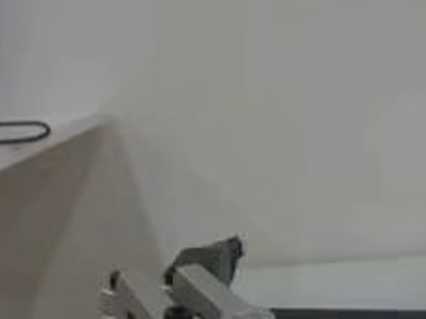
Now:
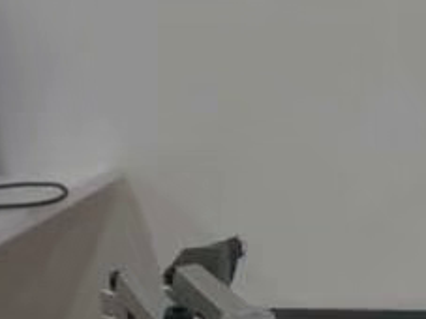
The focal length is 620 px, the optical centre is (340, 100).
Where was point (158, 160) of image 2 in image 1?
[144, 104]
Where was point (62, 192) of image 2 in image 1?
[45, 130]
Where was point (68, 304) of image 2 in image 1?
[54, 248]
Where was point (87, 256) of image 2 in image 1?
[72, 200]
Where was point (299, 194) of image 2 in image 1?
[286, 140]
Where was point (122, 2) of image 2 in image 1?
out of view
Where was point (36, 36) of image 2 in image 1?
out of view
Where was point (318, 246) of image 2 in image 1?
[305, 192]
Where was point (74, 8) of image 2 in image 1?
out of view
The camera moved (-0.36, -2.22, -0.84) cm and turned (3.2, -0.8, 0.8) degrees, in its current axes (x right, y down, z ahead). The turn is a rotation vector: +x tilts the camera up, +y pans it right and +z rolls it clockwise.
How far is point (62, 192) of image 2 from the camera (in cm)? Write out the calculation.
Same point in image 1: (45, 130)
Lens distortion: small
Without the rotation = (45, 130) rotated by (-3.2, 0.8, -0.8) degrees = (55, 169)
Parallax in y = 169 - 192 = -23 px
Pixels from centre = 169 - 100 = 69 px
Depth = (focal length · move down - pixels from centre · move ahead) / parallax = (620 · (-2.22) - 69 · (-0.84)) / (-23) = (-1376.4 - (-57.96)) / (-23) = -1318.44 / (-23) = 57.3 cm
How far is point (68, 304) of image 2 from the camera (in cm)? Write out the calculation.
Same point in image 1: (54, 248)
Lens distortion: small
Without the rotation = (54, 248) rotated by (-3.2, 0.8, -0.8) degrees = (63, 288)
Parallax in y = 288 - 304 = -16 px
Pixels from centre = 288 - 100 = 188 px
Depth = (focal length · move down - pixels from centre · move ahead) / parallax = (620 · (-2.22) - 188 · (-0.84)) / (-16) = (-1376.4 - (-157.92)) / (-16) = -1218.48 / (-16) = 76.2 cm
